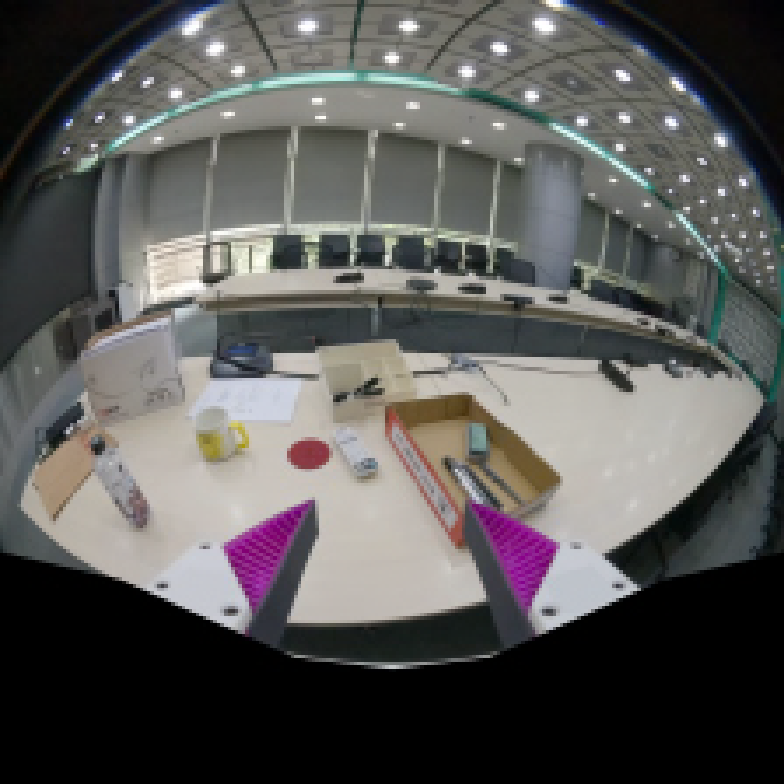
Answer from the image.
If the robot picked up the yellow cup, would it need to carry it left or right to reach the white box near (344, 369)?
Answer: Right.
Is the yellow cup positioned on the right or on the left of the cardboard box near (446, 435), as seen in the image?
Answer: Left.
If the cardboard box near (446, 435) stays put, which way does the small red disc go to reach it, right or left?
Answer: Right.
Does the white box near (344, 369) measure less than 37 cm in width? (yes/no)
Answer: Yes.
